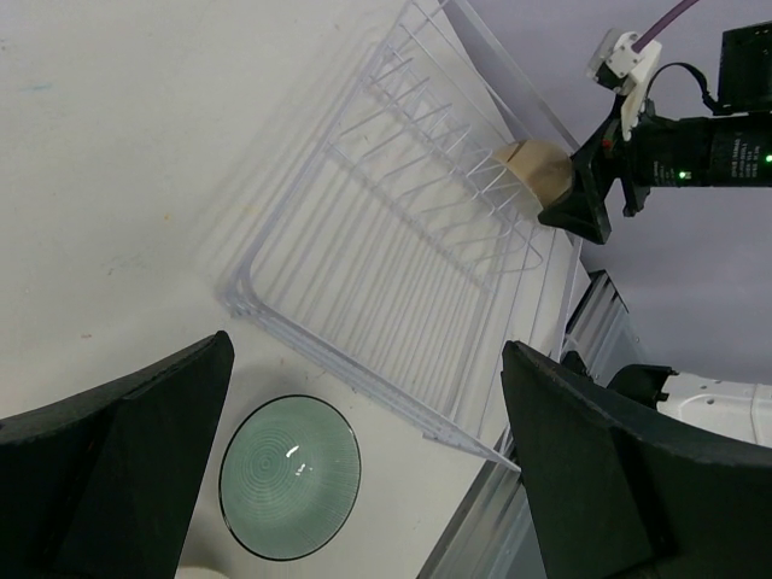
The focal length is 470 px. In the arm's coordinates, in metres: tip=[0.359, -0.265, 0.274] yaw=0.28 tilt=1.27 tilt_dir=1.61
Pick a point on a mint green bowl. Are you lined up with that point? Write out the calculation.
Mint green bowl: pixel (291, 471)
Where the gripper would land if lowered vertically: (167, 398)
Error right in the image ≈ 0.103 m
Error up in the image ≈ -0.053 m
Image right, in the arm's axes = (cos(yaw), sin(yaw)) = (cos(0.28), sin(0.28)) = (0.961, 0.276)
Image up, in the arm's axes = (-sin(yaw), cos(yaw)) = (-0.276, 0.961)
Move = error right × image right + error up × image up = 0.103 × (0.961, 0.276) + (-0.053) × (-0.276, 0.961) = (0.114, -0.023) m
Goal = tip + move = (0.359, -0.265) + (0.114, -0.023) = (0.473, -0.288) m
Distance to move = √(0.114² + (-0.023)²) = 0.116 m
Lined up (within 0.02 m)? 0.116 ≥ 0.02, so no
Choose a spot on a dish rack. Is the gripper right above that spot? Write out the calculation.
Dish rack: pixel (384, 265)
Where the gripper would land if lowered vertically: (167, 398)
Error right in the image ≈ 0.194 m
Error up in the image ≈ 0.148 m
Image right, in the arm's axes = (cos(yaw), sin(yaw)) = (cos(0.28), sin(0.28)) = (0.961, 0.276)
Image up, in the arm's axes = (-sin(yaw), cos(yaw)) = (-0.276, 0.961)
Move = error right × image right + error up × image up = 0.194 × (0.961, 0.276) + 0.148 × (-0.276, 0.961) = (0.146, 0.196) m
Goal = tip + move = (0.359, -0.265) + (0.146, 0.196) = (0.505, -0.069) m
Distance to move = √(0.146² + 0.196²) = 0.244 m
Lined up (within 0.02 m)? 0.244 ≥ 0.02, so no
